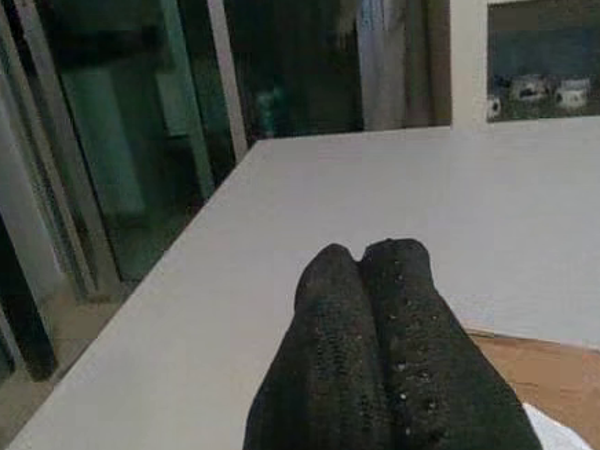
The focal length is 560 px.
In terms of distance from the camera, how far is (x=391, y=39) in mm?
1271

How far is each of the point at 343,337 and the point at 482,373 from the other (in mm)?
17

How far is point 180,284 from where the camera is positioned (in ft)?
1.336

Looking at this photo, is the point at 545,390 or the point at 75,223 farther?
the point at 75,223

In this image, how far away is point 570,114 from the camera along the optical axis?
38.85 inches

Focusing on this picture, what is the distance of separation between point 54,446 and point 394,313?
0.256 m

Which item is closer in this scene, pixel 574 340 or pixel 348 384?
pixel 348 384

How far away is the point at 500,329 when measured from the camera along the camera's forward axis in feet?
0.974

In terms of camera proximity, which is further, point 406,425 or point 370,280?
point 370,280

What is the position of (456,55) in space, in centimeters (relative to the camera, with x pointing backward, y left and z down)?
(-94.3, -26.6, -28.9)

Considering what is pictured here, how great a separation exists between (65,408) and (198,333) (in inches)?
3.27

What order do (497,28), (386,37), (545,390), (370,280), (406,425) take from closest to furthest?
(406,425), (370,280), (545,390), (497,28), (386,37)

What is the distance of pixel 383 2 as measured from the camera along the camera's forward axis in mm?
1277

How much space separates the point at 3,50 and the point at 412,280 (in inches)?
62.35

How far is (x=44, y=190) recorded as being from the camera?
1.551 m

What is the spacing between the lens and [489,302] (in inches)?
12.81

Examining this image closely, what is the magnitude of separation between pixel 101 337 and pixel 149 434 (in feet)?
0.348

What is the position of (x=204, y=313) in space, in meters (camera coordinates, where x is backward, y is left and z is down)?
(-0.366, 0.062, 0.057)

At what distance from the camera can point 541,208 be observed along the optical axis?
0.432 m

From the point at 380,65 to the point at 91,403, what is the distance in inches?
45.65

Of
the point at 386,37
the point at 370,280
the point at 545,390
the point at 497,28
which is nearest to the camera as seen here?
the point at 370,280

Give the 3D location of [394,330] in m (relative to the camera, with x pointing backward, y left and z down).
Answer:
(-0.071, -0.012, 0.013)

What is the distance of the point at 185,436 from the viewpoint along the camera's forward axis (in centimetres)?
26.5
